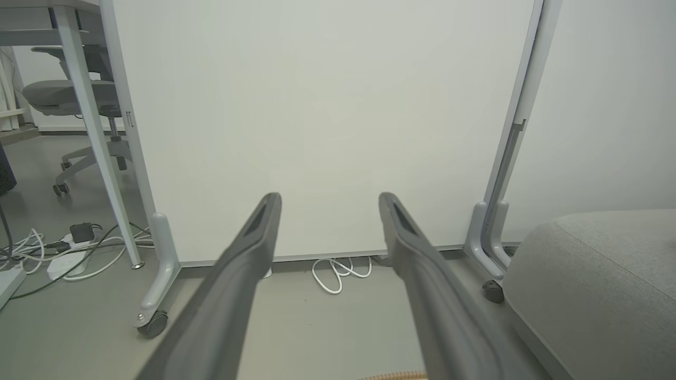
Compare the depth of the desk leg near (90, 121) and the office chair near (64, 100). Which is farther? the office chair
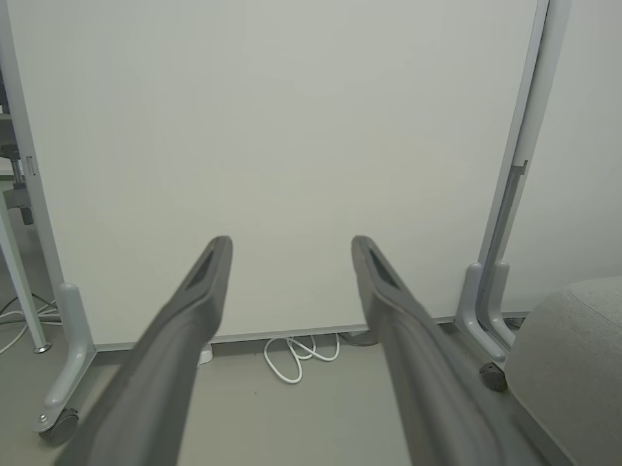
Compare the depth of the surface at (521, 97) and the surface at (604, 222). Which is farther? the surface at (604, 222)
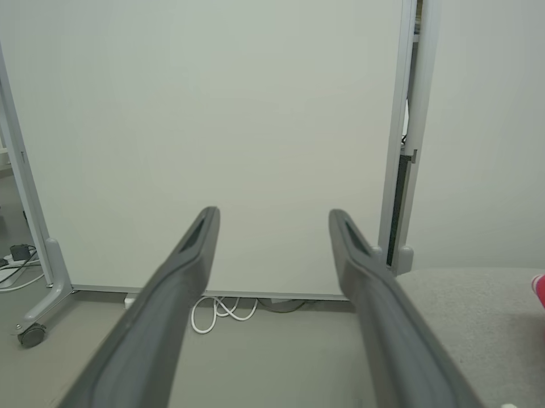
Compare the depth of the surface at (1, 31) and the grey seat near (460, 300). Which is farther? the surface at (1, 31)
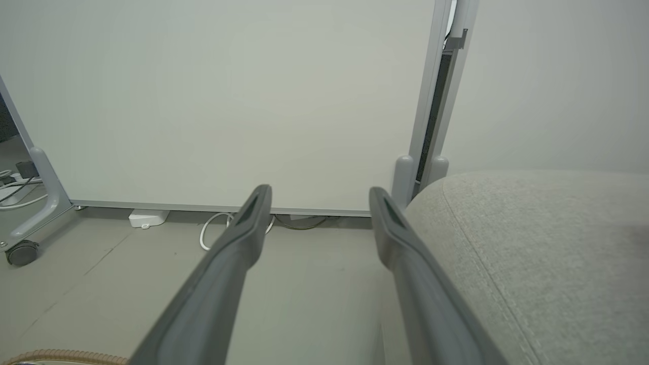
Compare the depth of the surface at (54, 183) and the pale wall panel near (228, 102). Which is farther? the surface at (54, 183)
